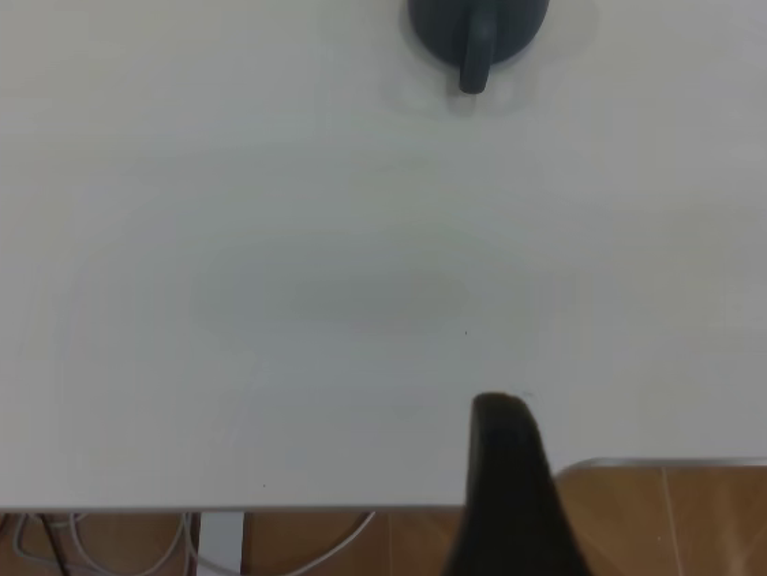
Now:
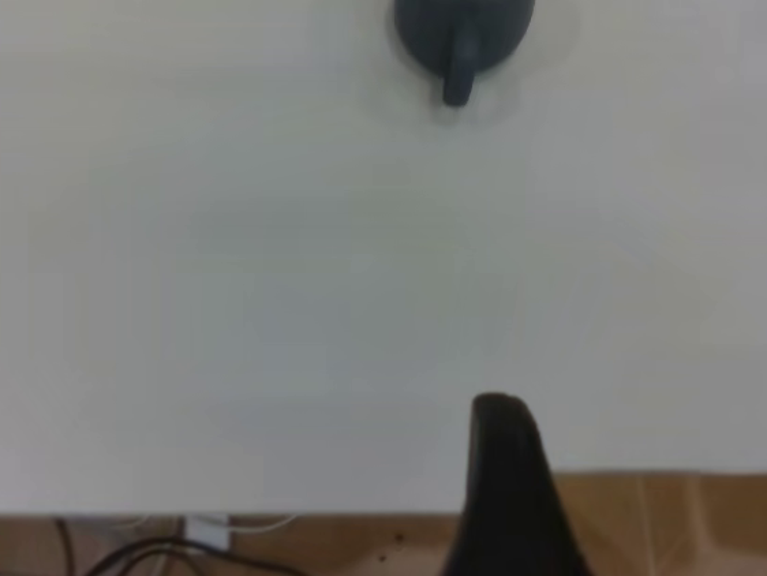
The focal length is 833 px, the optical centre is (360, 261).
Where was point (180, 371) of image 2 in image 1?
[187, 362]
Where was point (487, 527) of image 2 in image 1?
on the gripper
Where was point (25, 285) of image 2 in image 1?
[28, 275]
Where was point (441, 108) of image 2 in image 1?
[458, 98]
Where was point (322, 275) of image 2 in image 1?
[336, 263]
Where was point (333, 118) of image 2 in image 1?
[347, 109]
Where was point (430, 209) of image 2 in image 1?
[447, 197]
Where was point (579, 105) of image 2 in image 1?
[599, 94]
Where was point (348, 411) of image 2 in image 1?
[363, 402]
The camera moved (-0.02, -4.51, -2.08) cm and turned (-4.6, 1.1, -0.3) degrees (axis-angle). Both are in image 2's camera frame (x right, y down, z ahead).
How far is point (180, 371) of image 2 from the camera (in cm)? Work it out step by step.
Match in image 1: (187, 362)
Lens distortion: small
Corrected for the turn = (187, 362) rotated by (4.6, -1.1, 0.3) degrees = (171, 294)
Disparity in y = 294 - 371 = -77 px
Pixels from centre = 294 - 261 = 33 px
Depth = (focal length · move down - pixels from centre · move ahead) / disparity = (833 · (-4.51) - 33 · (-2.08)) / (-77) = (-3756.83 - (-68.64)) / (-77) = -3688.19 / (-77) = 47.9 cm
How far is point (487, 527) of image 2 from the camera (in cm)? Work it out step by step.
Match in image 1: it moves with the camera, so can't triangulate
Depth ≈ 9.1 cm
